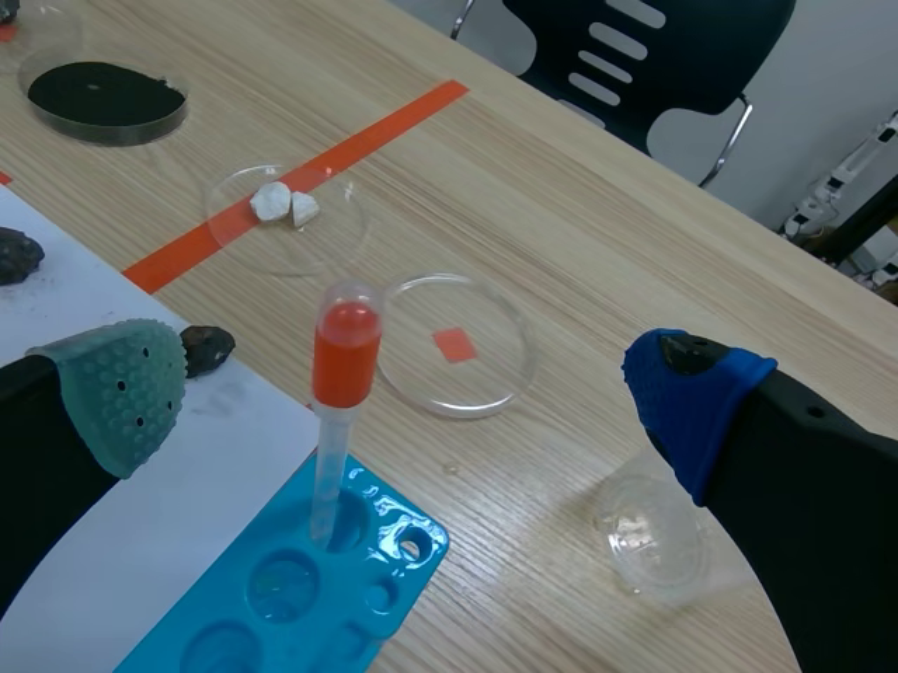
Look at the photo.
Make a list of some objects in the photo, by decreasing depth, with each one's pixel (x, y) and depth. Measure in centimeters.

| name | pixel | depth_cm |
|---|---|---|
| black chair | [626, 63] | 97.5 |
| clear petri dish | [100, 93] | 33.5 |
| clear petri dish | [334, 239] | 32.3 |
| white rock | [305, 208] | 31.5 |
| white rock | [272, 201] | 30.8 |
| clear petri dish | [453, 345] | 30.2 |
| clear plastic cup | [664, 547] | 26.1 |
| black rock | [20, 255] | 24.5 |
| black rock | [206, 348] | 24.0 |
| white paper sheet | [236, 438] | 23.7 |
| blue silicone mold | [274, 600] | 14.6 |
| plastic pipette | [348, 324] | 9.7 |

